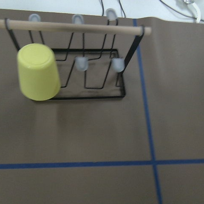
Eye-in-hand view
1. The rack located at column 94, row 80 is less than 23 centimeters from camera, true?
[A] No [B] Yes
A
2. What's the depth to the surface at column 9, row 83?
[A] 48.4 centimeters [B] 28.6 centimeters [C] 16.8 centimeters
A
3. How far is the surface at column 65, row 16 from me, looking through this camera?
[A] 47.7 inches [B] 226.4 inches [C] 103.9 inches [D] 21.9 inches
D
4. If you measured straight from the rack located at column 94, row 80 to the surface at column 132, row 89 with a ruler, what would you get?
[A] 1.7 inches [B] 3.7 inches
B
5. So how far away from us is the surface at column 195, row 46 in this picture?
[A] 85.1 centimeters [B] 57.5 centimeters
B
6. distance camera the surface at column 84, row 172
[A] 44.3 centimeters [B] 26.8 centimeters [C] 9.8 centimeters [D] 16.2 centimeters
A
